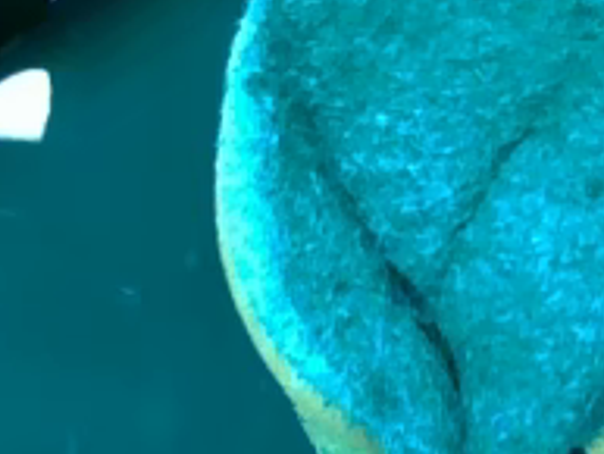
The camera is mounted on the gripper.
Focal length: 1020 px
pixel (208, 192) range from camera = 19.9cm
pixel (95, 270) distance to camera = 19.7cm
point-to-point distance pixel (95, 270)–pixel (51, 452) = 3.3cm
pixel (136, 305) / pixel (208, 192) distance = 2.4cm
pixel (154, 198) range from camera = 19.9cm
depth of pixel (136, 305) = 19.7cm
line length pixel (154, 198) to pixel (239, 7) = 4.0cm
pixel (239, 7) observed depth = 20.1cm
